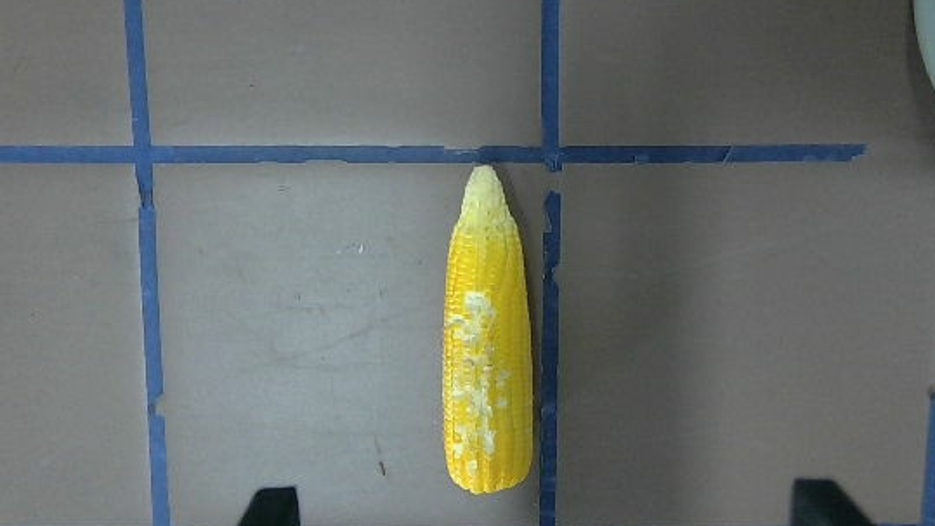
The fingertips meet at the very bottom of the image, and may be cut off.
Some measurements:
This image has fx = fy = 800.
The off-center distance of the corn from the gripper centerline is 10 mm left.
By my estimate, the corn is 443 mm from the camera.
